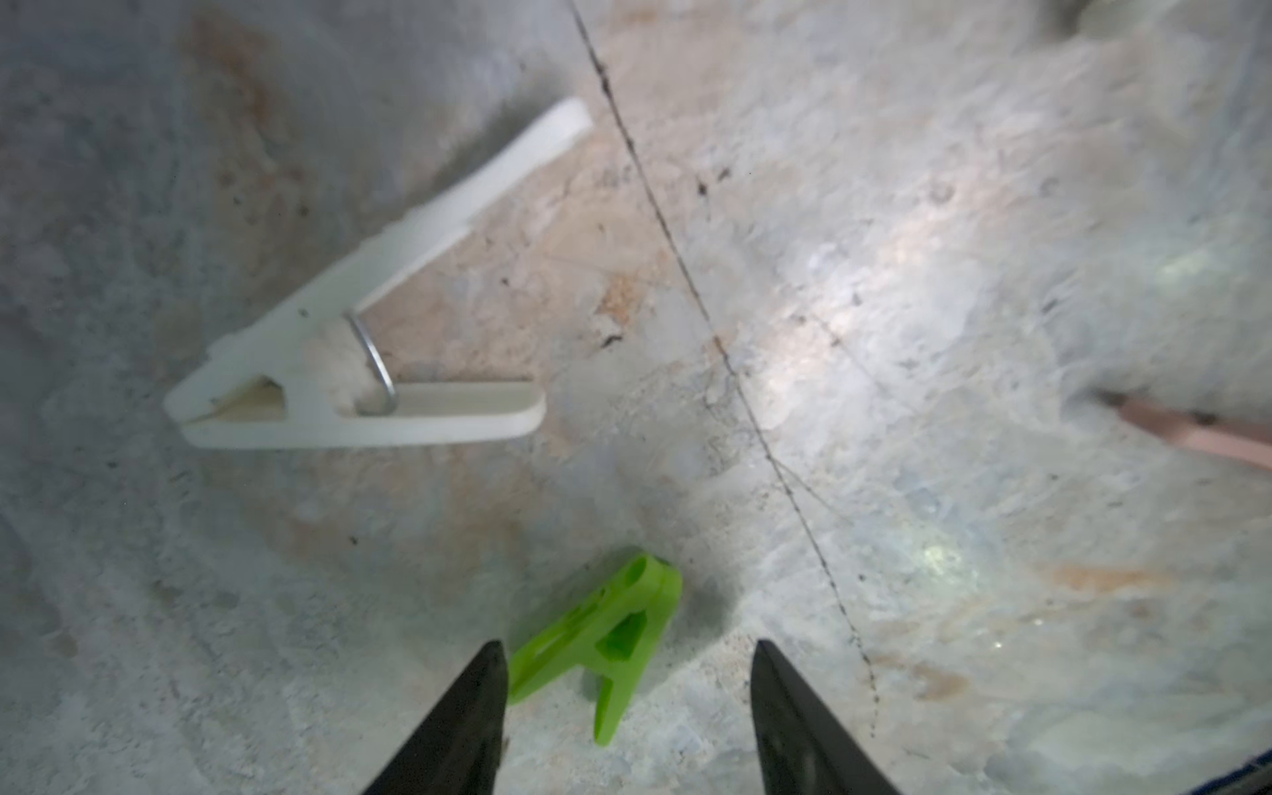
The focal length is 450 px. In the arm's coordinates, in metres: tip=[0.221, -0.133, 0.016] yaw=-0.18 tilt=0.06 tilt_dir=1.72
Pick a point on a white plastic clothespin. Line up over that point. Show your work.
White plastic clothespin: at (254, 401)
Where the gripper would land: (628, 658)
Error right in the image ≈ -0.060 m
Error up in the image ≈ 0.056 m
Image right, in the arm's axes = (cos(yaw), sin(yaw)) = (cos(-0.18), sin(-0.18)) = (0.984, -0.179)
Image up, in the arm's axes = (-sin(yaw), cos(yaw)) = (0.179, 0.984)
Move = error right × image right + error up × image up = -0.060 × (0.984, -0.179) + 0.056 × (0.179, 0.984) = (-0.049, 0.066) m
New position = tip + move = (0.221, -0.133) + (-0.049, 0.066) = (0.172, -0.067) m
Length of the move = √((-0.049)² + 0.066²) = 0.082 m
Lined up to begin with (within 0.02 m)? 0.082 ≥ 0.02, so no
